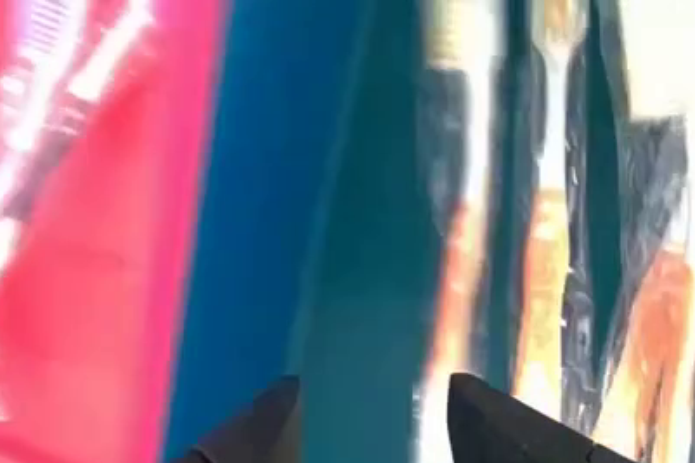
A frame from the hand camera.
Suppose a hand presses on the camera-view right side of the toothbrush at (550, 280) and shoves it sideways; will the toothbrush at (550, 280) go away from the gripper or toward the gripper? Toward the gripper
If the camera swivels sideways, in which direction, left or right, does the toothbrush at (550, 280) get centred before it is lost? Right
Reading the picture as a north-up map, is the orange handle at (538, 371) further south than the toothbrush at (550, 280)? Yes
